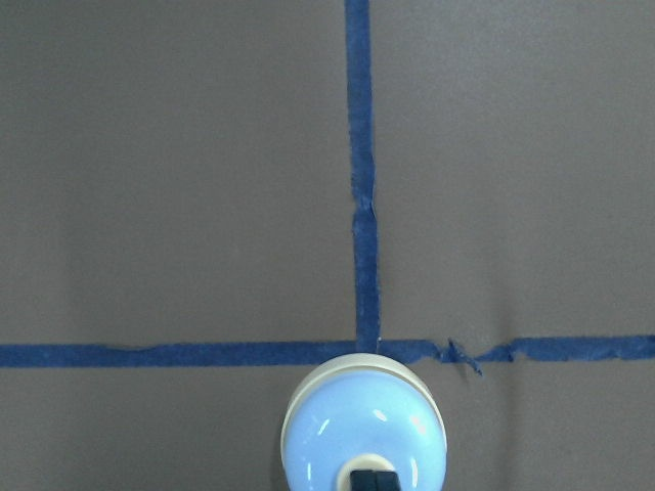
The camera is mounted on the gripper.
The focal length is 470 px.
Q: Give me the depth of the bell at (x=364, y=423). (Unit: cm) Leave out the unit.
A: 15.6
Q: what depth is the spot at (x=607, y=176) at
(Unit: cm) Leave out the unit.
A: 19.3
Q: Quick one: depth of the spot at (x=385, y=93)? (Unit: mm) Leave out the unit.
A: 195
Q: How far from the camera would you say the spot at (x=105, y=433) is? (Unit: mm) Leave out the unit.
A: 199
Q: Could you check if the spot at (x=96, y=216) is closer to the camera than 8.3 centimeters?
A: No
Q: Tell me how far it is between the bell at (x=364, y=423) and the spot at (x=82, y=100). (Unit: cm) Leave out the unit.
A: 17.1
